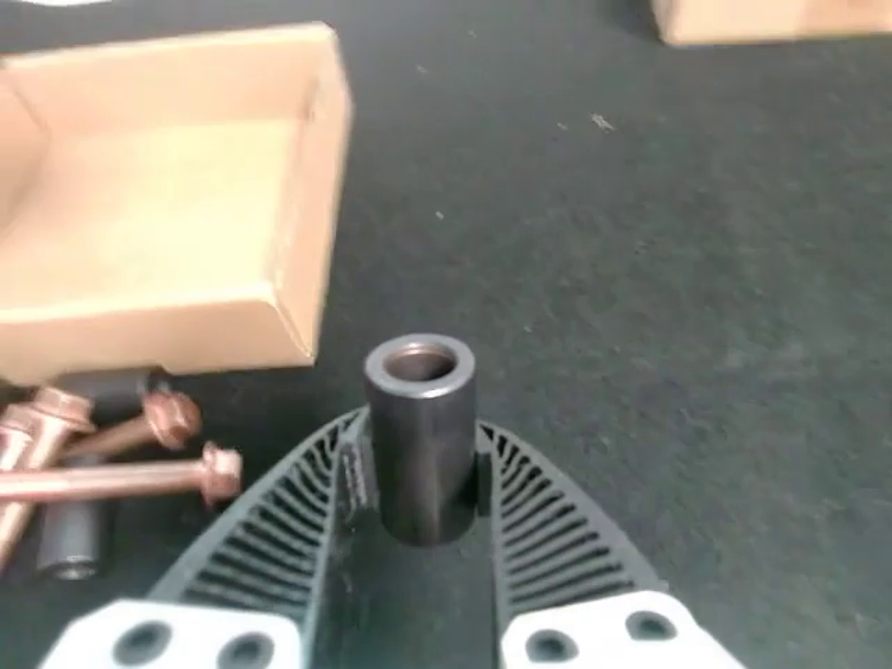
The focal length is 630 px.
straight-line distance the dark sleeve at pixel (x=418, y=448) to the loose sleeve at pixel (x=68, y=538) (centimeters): 13.0
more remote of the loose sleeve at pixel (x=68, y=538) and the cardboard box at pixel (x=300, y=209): cardboard box
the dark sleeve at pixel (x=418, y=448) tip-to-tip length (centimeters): 4.5
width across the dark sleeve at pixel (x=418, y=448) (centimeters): 2.0
